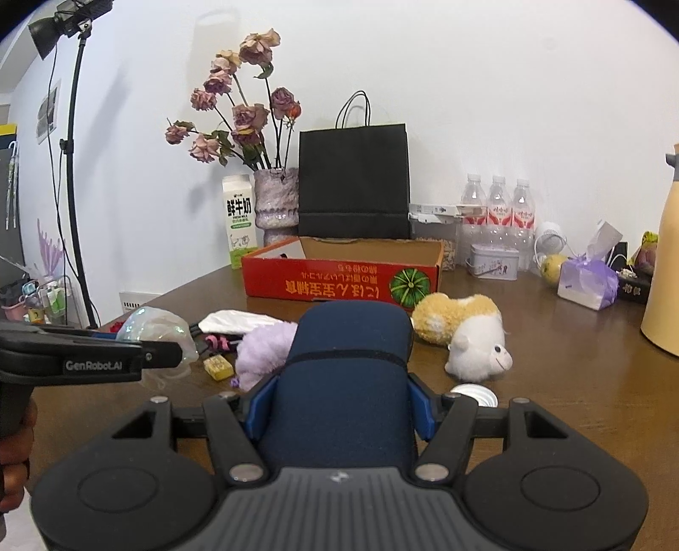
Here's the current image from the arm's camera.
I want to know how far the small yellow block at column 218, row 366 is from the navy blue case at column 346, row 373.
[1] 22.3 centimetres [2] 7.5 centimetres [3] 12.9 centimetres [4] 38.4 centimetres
[1]

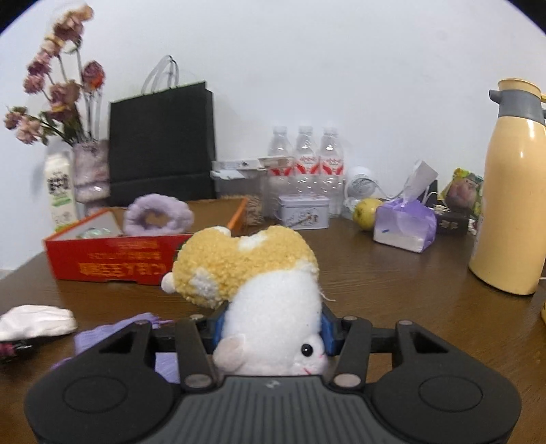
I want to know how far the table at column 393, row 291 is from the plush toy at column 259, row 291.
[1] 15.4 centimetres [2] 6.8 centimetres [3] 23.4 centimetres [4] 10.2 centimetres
[3]

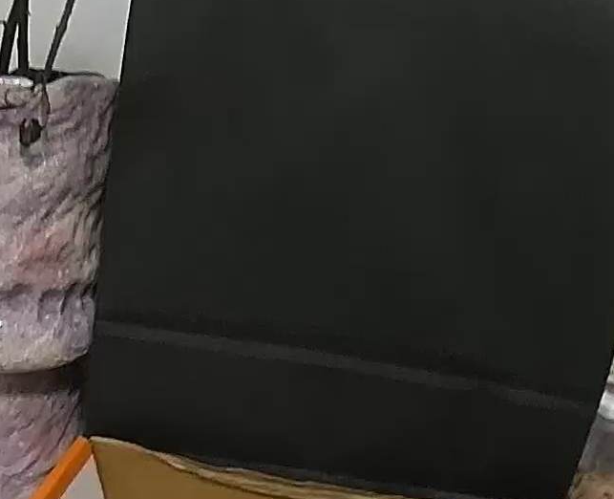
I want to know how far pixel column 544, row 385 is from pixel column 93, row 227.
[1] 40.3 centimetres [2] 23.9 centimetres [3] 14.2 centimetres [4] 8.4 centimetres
[2]

